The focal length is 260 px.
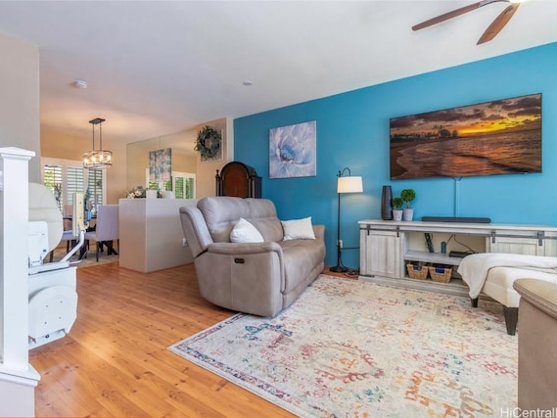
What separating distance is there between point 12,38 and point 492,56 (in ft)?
16.5

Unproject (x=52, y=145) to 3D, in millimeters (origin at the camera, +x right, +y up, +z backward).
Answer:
(-5150, 1445, -5785)

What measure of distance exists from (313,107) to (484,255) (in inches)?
117

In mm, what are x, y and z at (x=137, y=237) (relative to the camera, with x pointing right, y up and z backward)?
(-2047, -411, -3737)

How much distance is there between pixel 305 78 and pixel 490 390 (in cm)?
344

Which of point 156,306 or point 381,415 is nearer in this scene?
point 381,415

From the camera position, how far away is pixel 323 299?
272 cm

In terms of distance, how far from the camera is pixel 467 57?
3.07m

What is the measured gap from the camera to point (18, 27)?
234 cm

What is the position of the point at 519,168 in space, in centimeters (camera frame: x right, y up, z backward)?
(256, 43, -295)

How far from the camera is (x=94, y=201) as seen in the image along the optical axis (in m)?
6.36

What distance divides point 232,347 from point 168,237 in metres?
2.66

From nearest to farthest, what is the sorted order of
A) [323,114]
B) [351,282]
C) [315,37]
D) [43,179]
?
1. [315,37]
2. [351,282]
3. [323,114]
4. [43,179]

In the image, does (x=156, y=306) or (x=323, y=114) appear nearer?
(x=156, y=306)

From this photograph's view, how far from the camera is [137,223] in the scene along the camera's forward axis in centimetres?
375

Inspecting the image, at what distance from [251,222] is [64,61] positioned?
2.82 meters

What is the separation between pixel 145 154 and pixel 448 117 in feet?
21.5

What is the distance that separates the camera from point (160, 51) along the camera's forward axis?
2.76 meters

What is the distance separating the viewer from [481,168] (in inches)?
122

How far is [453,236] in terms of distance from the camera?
130 inches

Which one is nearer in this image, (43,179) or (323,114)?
(323,114)

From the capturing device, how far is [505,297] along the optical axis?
2.03 metres

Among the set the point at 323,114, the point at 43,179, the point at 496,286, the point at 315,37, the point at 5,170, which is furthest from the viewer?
the point at 43,179
